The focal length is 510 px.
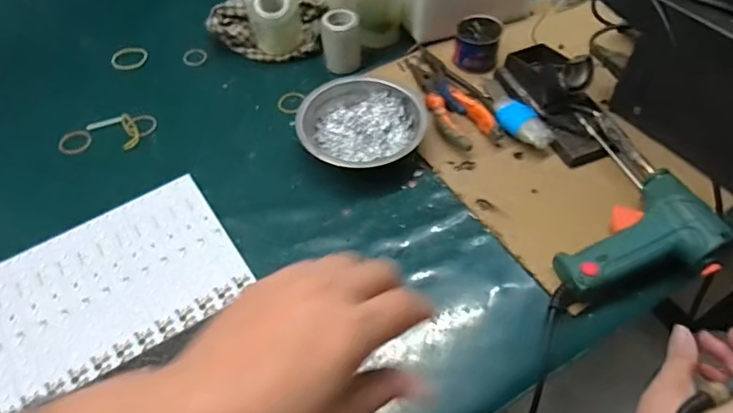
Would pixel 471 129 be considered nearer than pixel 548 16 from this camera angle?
Yes

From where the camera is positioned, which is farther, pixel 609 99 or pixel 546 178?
pixel 609 99

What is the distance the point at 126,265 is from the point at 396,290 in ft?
0.978

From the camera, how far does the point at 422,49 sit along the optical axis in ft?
2.051

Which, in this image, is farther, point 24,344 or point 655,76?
point 655,76

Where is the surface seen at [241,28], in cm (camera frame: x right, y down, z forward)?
(-15.4, -22.1, 62.5)

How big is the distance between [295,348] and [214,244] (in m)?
0.272

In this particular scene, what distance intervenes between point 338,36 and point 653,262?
391 mm

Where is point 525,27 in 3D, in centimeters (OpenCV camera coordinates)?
(20.4, -22.9, 64.4)

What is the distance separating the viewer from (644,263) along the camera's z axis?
41.6 cm

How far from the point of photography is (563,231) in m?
0.456

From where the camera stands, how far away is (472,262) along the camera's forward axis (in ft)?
1.492

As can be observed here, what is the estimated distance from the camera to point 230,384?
0.212 m

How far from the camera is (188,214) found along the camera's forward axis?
486 mm

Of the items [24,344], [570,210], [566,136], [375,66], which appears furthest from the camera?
[375,66]

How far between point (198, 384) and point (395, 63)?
1.590 ft

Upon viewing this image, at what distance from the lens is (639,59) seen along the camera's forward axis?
1.632 ft

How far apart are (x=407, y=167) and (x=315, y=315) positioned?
30.6 cm

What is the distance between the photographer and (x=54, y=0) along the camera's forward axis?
72.9 centimetres

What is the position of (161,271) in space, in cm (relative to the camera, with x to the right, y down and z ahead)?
(-17.9, 5.6, 45.0)

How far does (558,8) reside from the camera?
65.3cm

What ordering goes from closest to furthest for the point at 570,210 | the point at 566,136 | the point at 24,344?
1. the point at 24,344
2. the point at 570,210
3. the point at 566,136

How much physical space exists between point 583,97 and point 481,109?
0.113 meters
